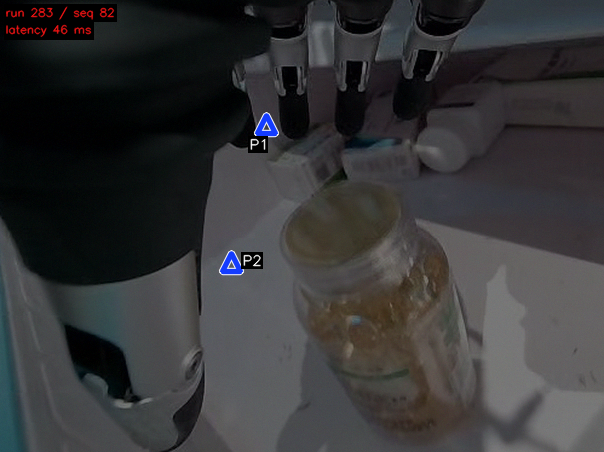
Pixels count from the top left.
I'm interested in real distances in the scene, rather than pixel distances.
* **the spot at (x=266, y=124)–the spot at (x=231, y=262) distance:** 11 centimeters.
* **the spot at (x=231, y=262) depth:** 27 centimeters.
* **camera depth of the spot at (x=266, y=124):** 30 centimeters.
